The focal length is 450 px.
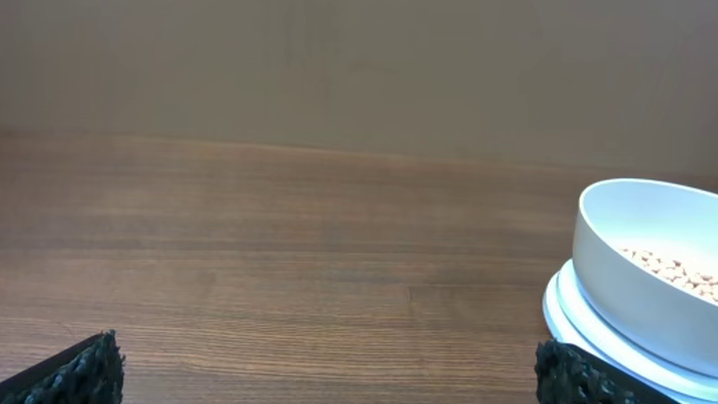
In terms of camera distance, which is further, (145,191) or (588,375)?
(145,191)

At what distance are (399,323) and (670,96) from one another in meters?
0.527

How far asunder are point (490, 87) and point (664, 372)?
1.320ft

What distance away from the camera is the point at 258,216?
0.453m

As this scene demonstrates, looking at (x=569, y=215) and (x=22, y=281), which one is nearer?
(x=22, y=281)

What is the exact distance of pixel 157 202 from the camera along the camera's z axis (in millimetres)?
456

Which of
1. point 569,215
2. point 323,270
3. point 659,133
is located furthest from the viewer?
point 659,133

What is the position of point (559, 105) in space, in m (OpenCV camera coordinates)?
(0.269, -0.129, 0.611)

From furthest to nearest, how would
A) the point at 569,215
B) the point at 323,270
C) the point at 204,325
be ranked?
1. the point at 569,215
2. the point at 323,270
3. the point at 204,325

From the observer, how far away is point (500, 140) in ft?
2.071

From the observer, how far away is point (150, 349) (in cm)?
29.7

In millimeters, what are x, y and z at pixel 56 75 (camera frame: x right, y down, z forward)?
(-383, -160, 548)

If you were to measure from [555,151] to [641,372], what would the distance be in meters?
0.413

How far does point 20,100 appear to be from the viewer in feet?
1.835

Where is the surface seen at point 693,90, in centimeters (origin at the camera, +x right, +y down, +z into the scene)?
(44.7, -14.9, 61.2)

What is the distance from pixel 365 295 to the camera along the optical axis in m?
0.369

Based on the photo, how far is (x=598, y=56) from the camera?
58.1 centimetres

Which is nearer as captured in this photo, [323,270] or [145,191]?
[323,270]

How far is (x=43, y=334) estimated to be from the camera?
297 millimetres

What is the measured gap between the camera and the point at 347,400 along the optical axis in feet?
0.924

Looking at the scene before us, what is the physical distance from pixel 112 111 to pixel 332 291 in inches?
16.29

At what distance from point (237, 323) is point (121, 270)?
11.7 cm

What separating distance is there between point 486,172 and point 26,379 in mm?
587
